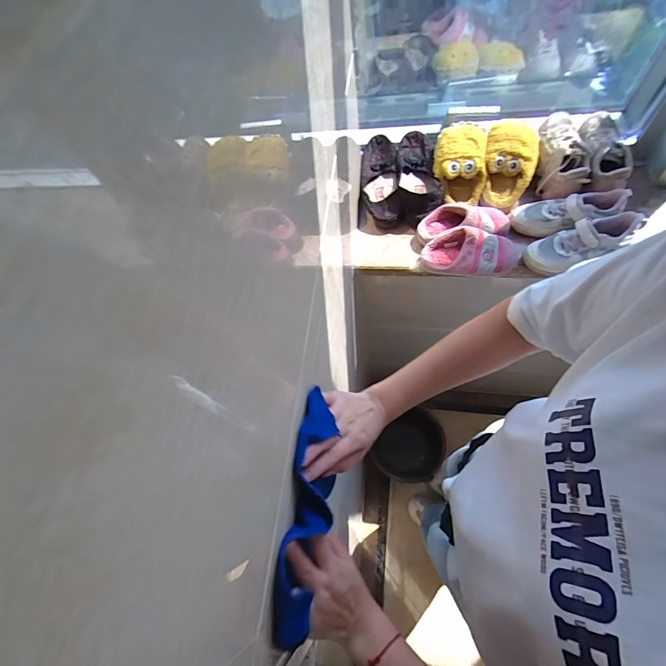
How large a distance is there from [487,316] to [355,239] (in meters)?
0.38

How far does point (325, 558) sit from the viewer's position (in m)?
0.36

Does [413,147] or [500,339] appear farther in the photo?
[413,147]

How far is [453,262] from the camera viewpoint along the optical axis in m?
0.67

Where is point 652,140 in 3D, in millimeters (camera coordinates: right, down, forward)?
(595, -359, 633)

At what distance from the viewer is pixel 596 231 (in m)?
0.60

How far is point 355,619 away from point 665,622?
29.5 cm

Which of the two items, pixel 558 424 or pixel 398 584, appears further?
pixel 398 584

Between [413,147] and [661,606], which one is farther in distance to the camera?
[413,147]

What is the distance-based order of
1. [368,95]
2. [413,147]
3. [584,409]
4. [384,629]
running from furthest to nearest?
[368,95] > [413,147] > [384,629] > [584,409]

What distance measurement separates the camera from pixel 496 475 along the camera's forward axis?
329 mm

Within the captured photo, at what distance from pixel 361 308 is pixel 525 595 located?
2.431ft

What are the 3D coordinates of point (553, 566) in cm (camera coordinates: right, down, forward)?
(13.9, 14.8, 21.5)

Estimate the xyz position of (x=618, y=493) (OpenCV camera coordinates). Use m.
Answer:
(0.174, 0.098, 0.207)

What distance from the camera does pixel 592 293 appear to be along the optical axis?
297 mm

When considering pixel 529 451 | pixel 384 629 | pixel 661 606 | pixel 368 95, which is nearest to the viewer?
pixel 661 606

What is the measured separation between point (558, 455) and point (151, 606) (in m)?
0.26

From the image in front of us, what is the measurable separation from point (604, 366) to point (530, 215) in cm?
52.5

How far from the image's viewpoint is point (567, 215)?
2.135 ft

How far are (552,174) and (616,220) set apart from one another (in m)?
0.15

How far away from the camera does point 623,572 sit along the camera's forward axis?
189 millimetres

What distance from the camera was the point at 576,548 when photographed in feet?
0.69

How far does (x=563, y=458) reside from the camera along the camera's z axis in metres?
0.24
